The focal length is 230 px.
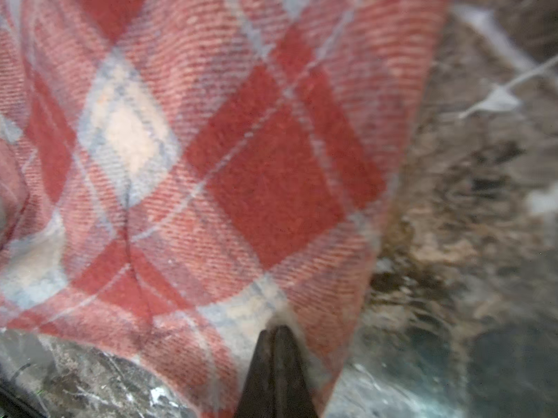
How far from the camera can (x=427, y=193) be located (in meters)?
0.069

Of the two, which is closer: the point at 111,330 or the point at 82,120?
the point at 82,120

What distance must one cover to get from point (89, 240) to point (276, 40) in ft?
0.408

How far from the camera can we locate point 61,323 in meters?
0.147

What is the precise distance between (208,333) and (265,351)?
4.7 centimetres

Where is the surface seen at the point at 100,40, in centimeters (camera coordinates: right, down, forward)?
(-6.0, -5.3, 7.8)

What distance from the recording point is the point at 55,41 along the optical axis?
0.085 m

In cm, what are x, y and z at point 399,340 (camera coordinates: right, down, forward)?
(4.2, 4.3, 8.3)

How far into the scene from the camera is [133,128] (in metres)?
0.085

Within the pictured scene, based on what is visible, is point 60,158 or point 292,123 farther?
point 60,158

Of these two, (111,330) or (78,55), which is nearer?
(78,55)

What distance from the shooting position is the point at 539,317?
66mm

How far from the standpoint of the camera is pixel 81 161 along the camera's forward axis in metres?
0.101

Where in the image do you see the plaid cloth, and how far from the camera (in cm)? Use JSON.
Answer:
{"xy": [195, 163], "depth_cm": 8.3}

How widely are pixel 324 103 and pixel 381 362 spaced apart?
0.088 meters

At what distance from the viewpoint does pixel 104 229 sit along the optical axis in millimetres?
110

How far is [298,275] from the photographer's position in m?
0.087

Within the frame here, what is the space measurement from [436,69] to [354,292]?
2.60 inches
